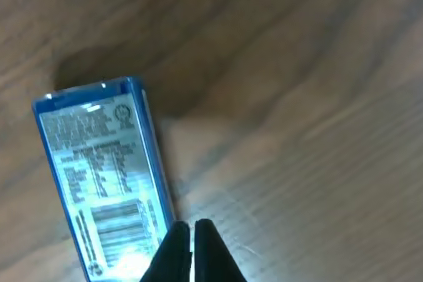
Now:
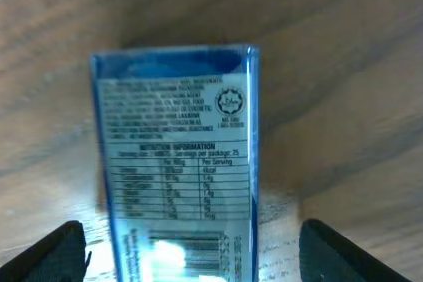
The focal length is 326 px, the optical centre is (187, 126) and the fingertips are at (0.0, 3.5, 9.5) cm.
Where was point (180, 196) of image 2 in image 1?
[106, 180]
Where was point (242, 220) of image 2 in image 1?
[148, 188]
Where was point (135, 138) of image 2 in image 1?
[69, 147]
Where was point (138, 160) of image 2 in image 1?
[74, 161]
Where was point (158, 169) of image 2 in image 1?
[88, 165]
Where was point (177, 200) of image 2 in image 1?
[104, 183]
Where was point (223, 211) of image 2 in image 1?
[135, 185]
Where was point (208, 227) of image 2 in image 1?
[128, 197]
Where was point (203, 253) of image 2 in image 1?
[130, 216]
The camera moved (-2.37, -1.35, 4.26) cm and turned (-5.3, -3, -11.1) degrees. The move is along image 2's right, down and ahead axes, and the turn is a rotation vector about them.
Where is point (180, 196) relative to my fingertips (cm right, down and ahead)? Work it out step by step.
Match in image 1: (106, 180)
Lens distortion: small
With the camera's turn undone = (106, 180) rotated by (5.3, 3, 11.1) degrees = (119, 135)
Parallax in x = 119 − 180 = -61 px
Pixels from centre = 119 − 187 = -68 px
Depth = (focal length × move right − pixels from centre × move ahead) / parallax = (326 × (-2.37) − (-68) × 4.26) / (-61) = (-772.62 − (-289.68)) / (-61) = -482.94 / (-61) = 7.9 cm
Right of the camera = (x − centre x) × depth / focal length = (180 − 187) × 7.9 / 326 = -0.2 cm
Down from the camera = (y − centre y) × depth / focal length = (196 − 126) × 7.9 / 326 = 1.7 cm
From the fingertips = (right, down, depth) − fingertips = (-0.2, 1.7, 7.9) − (0.0, 3.5, 9.5) = (-0.2, -1.8, -1.6) cm
Between the fingers? no
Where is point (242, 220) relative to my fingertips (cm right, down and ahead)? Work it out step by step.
Match in image 1: (148, 188)
Lens distortion: small
With the camera's turn undone = (148, 188) rotated by (5.3, 3, 11.1) degrees = (157, 150)
Parallax in x = 157 − 242 = -85 px
Pixels from centre = 157 − 187 = -30 px
Depth = (focal length × move right − pixels from centre × move ahead) / parallax = (326 × (-2.37) − (-30) × 4.26) / (-85) = (-772.62 − (-127.8)) / (-85) = -644.82 / (-85) = 7.6 cm
Right of the camera = (x − centre x) × depth / focal length = (242 − 187) × 7.6 / 326 = 1.3 cm
Down from the camera = (y − centre y) × depth / focal length = (220 − 126) × 7.6 / 326 = 2.2 cm
From the fingertips = (right, down, depth) − fingertips = (1.3, 2.2, 7.6) − (0.0, 3.5, 9.5) = (1.3, -1.3, -1.9) cm
Between the fingers? no
